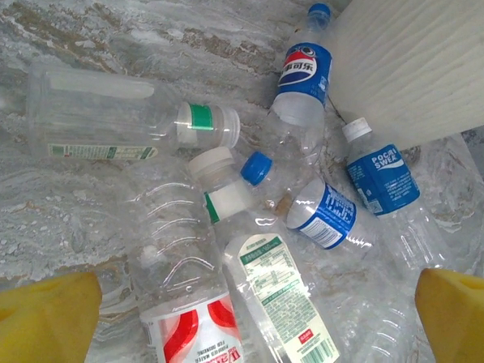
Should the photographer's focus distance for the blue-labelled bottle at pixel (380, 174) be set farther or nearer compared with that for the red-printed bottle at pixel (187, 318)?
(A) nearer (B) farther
B
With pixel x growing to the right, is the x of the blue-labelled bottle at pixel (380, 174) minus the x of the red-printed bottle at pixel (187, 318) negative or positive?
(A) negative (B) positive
B
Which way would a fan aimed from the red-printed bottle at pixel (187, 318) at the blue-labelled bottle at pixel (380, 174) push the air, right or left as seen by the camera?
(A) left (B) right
B
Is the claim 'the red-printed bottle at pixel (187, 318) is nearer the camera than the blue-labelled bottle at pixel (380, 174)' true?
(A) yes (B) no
A
